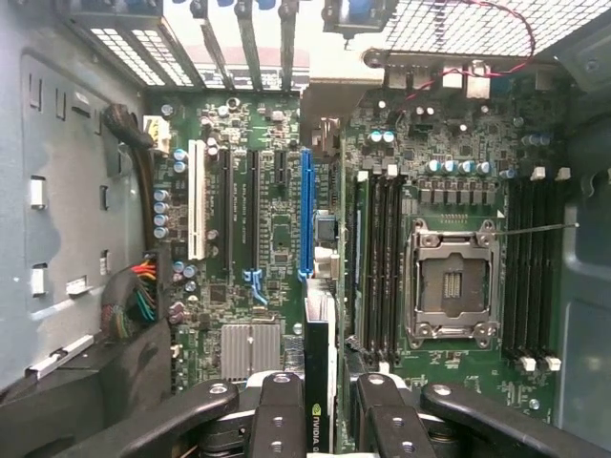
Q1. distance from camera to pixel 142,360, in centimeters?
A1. 21.5

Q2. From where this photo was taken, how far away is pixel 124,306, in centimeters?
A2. 21.9

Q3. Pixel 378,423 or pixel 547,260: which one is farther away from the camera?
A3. pixel 547,260

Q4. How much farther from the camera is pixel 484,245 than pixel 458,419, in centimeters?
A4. 20.1

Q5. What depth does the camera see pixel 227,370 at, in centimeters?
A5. 28.3

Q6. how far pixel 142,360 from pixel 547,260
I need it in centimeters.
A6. 30.1

